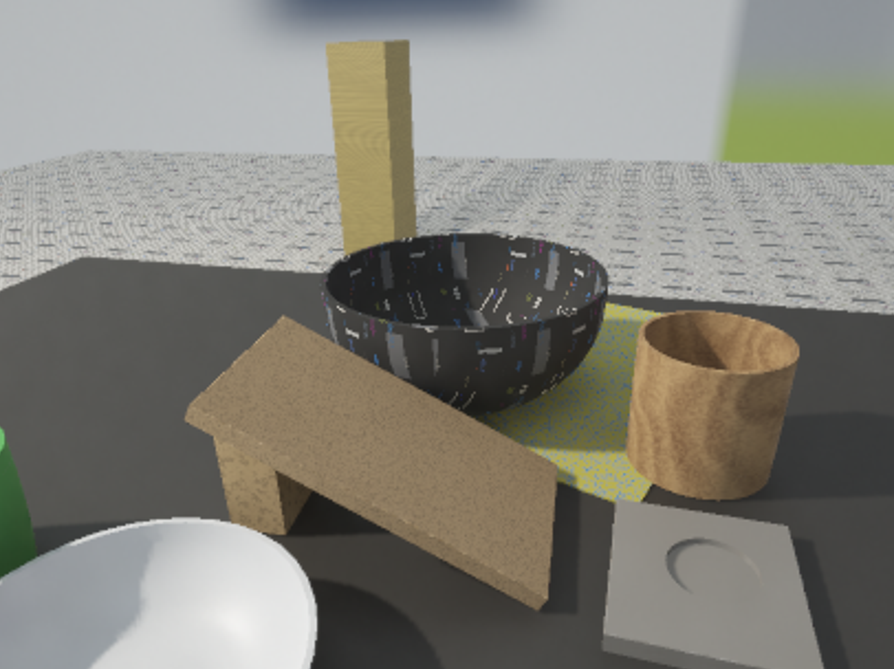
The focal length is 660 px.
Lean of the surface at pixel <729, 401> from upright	0°
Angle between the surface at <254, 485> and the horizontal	90°
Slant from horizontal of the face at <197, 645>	2°
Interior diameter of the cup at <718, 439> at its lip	3 inches
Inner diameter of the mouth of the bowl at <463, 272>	8 inches
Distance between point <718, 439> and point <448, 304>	11 inches
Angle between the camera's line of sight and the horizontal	24°
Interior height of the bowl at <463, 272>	3 inches
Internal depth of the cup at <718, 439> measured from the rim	3 inches
